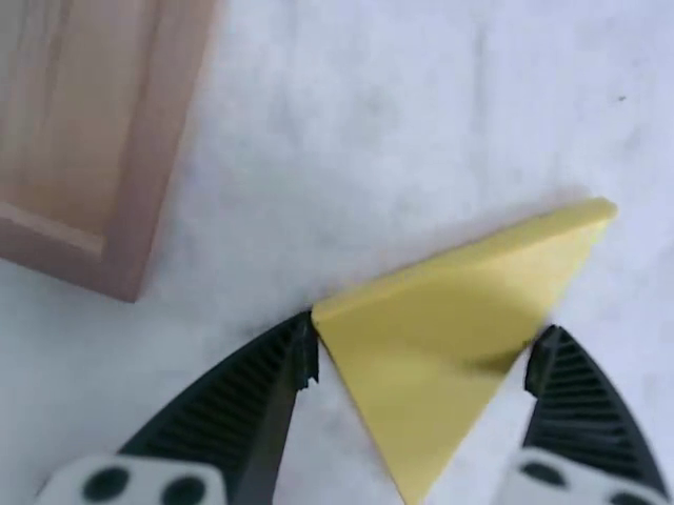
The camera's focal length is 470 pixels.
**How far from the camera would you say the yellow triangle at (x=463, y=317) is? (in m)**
approx. 0.113 m

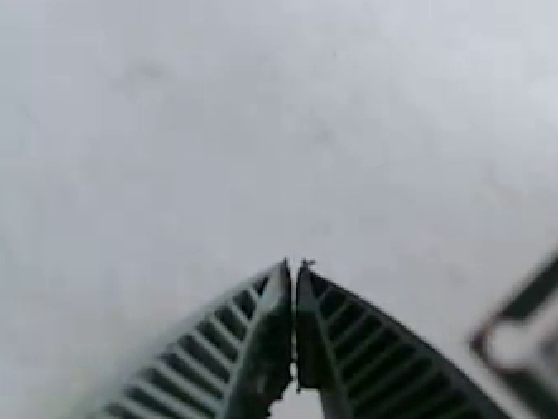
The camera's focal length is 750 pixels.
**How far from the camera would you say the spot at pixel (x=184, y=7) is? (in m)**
approx. 0.151 m

